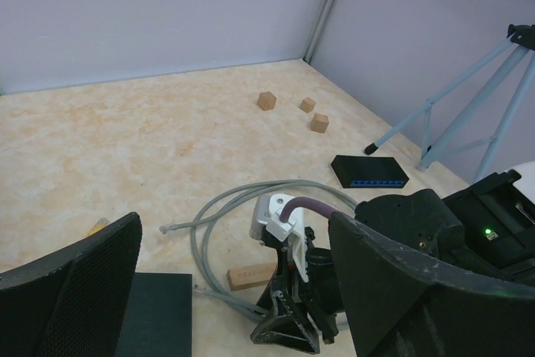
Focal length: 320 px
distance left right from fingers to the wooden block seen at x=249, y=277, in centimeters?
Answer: right by 1.8 cm
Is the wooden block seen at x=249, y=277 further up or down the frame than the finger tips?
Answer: down
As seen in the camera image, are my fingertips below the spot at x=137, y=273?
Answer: no
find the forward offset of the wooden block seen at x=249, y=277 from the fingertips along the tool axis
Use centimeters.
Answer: 9.4 cm
